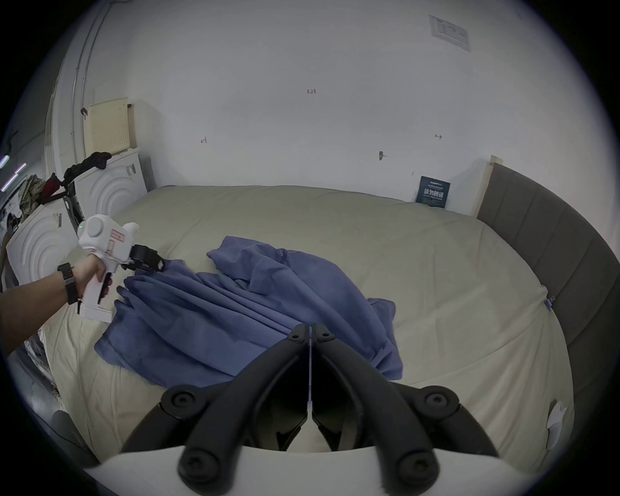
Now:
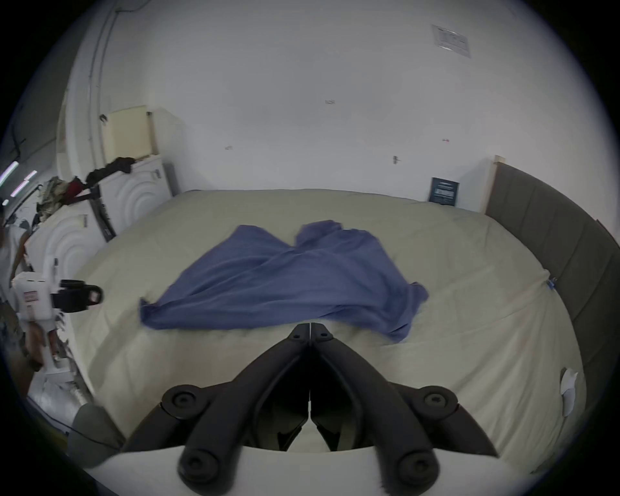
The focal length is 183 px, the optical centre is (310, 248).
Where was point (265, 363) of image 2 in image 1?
on the gripper
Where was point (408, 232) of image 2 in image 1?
[389, 239]
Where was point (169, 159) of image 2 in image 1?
[146, 153]
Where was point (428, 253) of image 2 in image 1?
[411, 268]
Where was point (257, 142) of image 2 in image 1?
[232, 134]
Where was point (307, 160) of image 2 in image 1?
[284, 154]
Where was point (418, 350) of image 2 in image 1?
hidden
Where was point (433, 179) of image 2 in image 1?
[422, 178]
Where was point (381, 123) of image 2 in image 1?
[366, 116]
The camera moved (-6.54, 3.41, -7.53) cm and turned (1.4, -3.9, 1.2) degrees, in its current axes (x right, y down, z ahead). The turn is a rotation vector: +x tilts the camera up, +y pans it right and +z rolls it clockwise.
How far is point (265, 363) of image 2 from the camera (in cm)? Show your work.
Same point in image 1: it moves with the camera, so can't triangulate
Depth ≈ 6.8 cm
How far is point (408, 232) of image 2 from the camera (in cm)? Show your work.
Same point in image 1: (389, 239)
Lens distortion: too large to triangulate
Depth ≈ 53.9 cm
